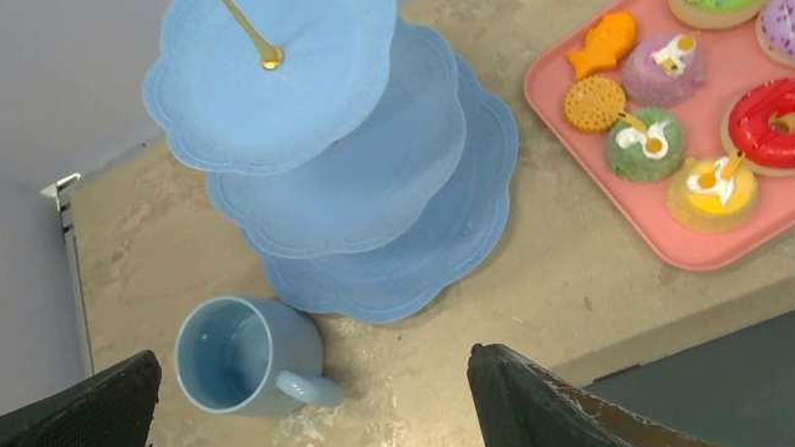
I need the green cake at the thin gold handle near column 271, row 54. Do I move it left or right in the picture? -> left
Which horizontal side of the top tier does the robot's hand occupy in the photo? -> right
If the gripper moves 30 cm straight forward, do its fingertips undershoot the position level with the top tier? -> No
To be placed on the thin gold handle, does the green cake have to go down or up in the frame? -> up
